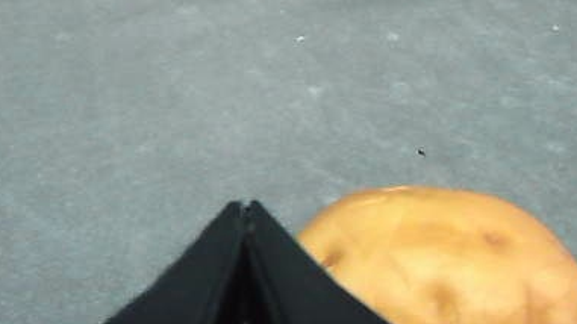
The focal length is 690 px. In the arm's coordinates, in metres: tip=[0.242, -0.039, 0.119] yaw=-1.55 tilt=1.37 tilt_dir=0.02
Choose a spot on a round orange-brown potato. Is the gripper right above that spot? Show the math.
Round orange-brown potato: at (468, 274)
Where the gripper would land: below the image
Error right in the image ≈ 0.059 m
Error up in the image ≈ 0.040 m
Image right, in the arm's axes = (cos(yaw), sin(yaw)) = (cos(-1.55), sin(-1.55)) = (0.021, -1.000)
Image up, in the arm's axes = (-sin(yaw), cos(yaw)) = (1.000, 0.021)
Move = error right × image right + error up × image up = 0.059 × (0.021, -1.000) + 0.040 × (1.000, 0.021) = (0.041, -0.058) m
Goal = tip + move = (0.242, -0.039) + (0.041, -0.058) = (0.283, -0.097) m
Distance to move = √(0.041² + (-0.058)²) = 0.071 m
Lined up (within 0.02 m)? 0.071 ≥ 0.02, so no
